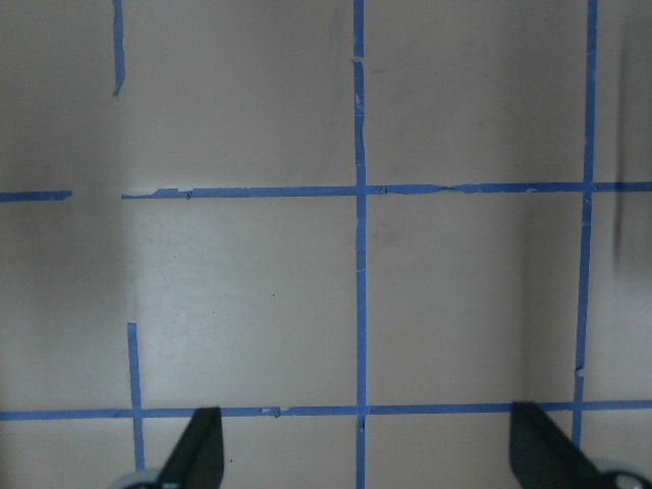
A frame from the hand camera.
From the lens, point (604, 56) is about 47.8 cm away.
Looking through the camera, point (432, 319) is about 50.5 cm away.
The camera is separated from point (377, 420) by 51.5 cm.
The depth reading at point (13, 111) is 48.0 cm.
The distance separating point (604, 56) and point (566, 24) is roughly 5.1 cm.
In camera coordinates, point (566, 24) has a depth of 47.5 cm.
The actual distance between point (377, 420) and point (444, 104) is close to 34.4 cm.
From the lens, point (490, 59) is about 47.8 cm away.
